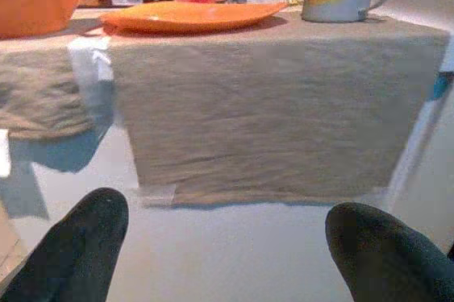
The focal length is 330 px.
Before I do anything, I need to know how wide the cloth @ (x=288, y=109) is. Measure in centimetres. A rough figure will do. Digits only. 22
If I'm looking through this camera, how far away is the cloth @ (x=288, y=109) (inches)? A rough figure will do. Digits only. 13
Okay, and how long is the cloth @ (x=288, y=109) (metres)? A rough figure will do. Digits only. 0.31
